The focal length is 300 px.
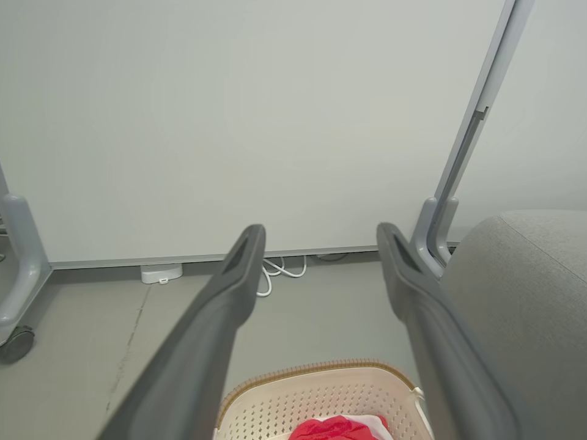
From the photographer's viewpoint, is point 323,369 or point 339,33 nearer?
point 323,369

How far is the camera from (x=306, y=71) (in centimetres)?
58.0

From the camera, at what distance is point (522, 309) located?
447 mm

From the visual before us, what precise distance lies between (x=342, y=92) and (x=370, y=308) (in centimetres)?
53.1

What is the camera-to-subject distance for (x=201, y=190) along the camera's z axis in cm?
67.2

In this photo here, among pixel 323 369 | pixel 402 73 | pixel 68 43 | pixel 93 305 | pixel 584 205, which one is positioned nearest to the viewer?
pixel 323 369

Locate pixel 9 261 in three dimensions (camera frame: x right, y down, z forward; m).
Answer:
(-0.708, 0.103, 0.806)

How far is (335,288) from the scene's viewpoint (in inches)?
32.04

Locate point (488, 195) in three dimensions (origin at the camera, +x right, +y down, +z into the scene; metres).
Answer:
(0.599, -0.076, 0.849)

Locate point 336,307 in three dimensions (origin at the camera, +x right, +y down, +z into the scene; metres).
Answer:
(0.111, 0.222, 0.761)

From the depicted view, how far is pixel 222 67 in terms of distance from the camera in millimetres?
553

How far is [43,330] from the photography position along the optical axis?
64.3 cm

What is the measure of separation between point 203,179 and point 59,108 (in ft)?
0.872

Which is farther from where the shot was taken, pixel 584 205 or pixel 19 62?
pixel 584 205

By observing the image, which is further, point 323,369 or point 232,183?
point 232,183

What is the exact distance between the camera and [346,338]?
0.682 m

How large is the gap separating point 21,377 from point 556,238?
96.2 centimetres

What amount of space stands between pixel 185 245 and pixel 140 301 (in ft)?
0.525

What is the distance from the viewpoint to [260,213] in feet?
2.401

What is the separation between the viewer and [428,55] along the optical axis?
23.58 inches

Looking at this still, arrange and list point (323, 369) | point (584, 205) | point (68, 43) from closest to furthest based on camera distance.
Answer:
point (323, 369)
point (68, 43)
point (584, 205)

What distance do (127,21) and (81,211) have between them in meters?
0.376

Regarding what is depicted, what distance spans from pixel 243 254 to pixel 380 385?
0.471 metres
